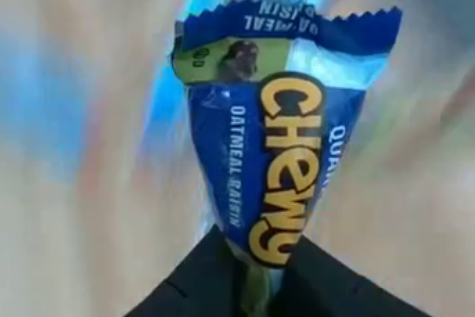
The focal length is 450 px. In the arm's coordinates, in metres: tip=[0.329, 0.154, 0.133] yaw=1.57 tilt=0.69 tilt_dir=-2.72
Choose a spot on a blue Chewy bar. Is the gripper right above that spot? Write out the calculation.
Blue Chewy bar: at (277, 130)
Spot straight below the gripper: (260, 247)
Offset right in the picture ≈ 0.012 m
Offset up in the picture ≈ 0.015 m
Picture right, in the arm's axes = (cos(yaw), sin(yaw)) = (cos(1.57), sin(1.57)) = (0.001, 1.000)
Picture up, in the arm's axes = (-sin(yaw), cos(yaw)) = (-1.000, 0.001)
Move = offset right × picture right + offset up × picture up = 0.012 × (0.001, 1.000) + 0.015 × (-1.000, 0.001) = (-0.015, 0.012) m
Target = tip + move = (0.329, 0.154) + (-0.015, 0.012) = (0.314, 0.166) m
Distance to move = √((-0.015)² + 0.012²) = 0.019 m
Lined up (within 0.02 m)? 0.019 < 0.02, so yes
